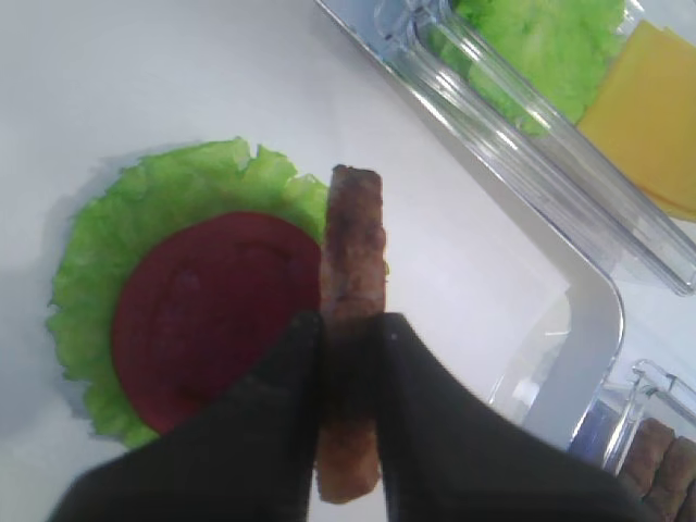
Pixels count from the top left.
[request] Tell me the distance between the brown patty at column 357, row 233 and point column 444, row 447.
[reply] 64 mm
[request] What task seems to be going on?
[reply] The gripper seems to be assembling a sandwich or burger by moving a brown patty.
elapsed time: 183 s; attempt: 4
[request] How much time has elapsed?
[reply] The elapsed time is 183 s.
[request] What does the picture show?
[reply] A dark gripper holds a brown patty seen edge-on above a white surface, next to a dark red round slice on green lettuce, with clear containers of food nearby.
